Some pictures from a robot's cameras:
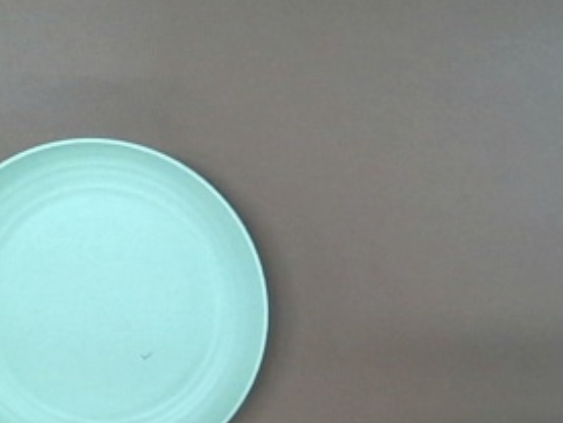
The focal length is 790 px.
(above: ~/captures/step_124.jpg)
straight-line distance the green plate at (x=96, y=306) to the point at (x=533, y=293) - 299 mm
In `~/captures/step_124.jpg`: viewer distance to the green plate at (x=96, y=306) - 522 mm
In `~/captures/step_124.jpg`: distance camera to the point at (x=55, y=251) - 518 mm
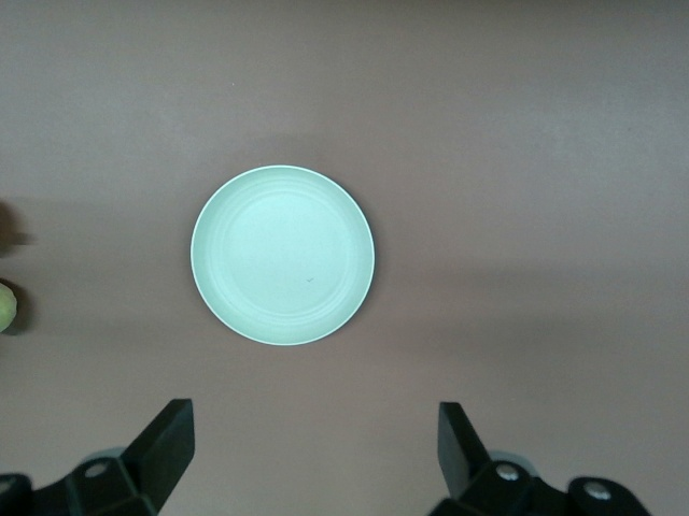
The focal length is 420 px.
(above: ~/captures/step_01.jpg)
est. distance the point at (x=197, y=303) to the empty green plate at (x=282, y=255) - 133 mm
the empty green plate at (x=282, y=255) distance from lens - 535 mm
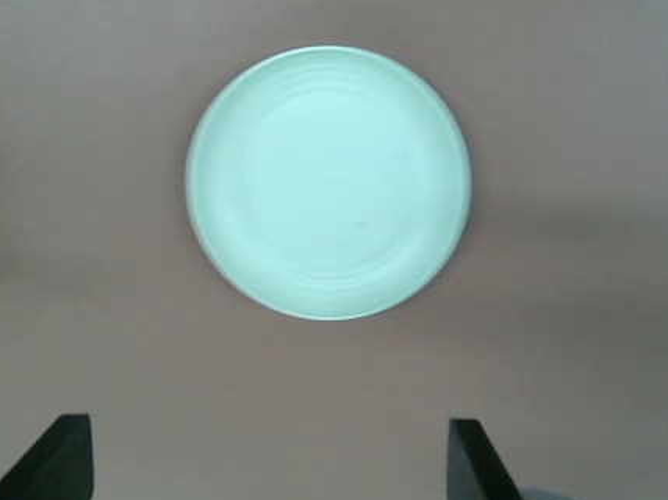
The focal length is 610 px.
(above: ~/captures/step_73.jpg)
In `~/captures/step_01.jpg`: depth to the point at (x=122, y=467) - 111 mm
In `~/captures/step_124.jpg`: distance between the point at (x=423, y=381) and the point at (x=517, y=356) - 67 mm
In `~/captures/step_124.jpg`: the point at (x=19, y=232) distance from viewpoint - 514 mm
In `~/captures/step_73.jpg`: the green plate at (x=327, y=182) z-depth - 508 mm
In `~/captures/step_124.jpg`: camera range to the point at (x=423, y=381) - 547 mm
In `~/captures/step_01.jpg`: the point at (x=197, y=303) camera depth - 550 mm
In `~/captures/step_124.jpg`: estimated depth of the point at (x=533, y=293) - 551 mm
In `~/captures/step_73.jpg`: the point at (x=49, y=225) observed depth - 537 mm
